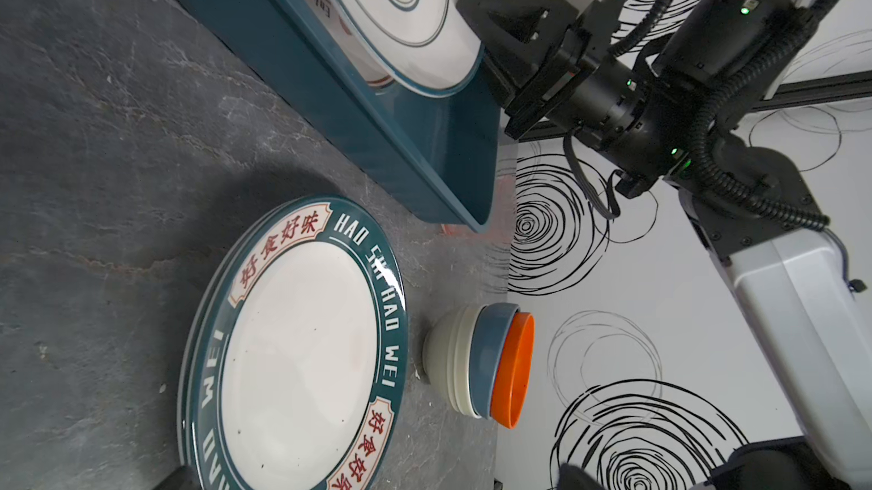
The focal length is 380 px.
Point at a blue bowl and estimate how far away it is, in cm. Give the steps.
Location: (495, 319)
Opposite edges: (473, 405), (500, 303)
Span in pixels = sqrt((500 - 473)^2 + (405 - 303)^2) = 106 px
True span ≈ 10.0 cm
Depth = focal length * true span / span in pixels = 380 * 10.0 / 106 = 35.8 cm
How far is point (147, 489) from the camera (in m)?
0.172
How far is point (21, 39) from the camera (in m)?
0.132
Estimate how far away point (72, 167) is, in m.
0.145
